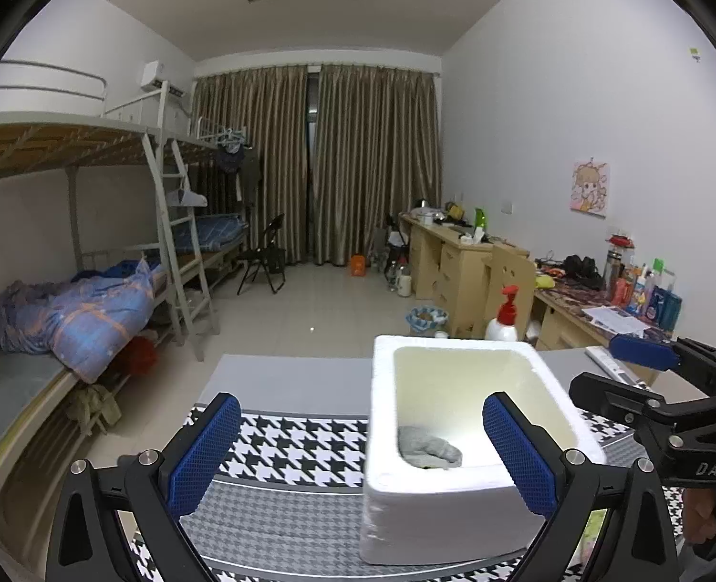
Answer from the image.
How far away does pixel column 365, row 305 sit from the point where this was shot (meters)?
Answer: 2.674m from the camera.
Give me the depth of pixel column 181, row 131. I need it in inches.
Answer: Estimated at 115.7in.
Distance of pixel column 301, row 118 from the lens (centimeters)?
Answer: The depth is 323.5cm.
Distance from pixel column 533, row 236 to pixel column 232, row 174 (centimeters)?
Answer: My estimate is 343.0cm.
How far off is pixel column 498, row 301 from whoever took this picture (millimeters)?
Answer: That's 1295mm.
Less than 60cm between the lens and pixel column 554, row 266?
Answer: no
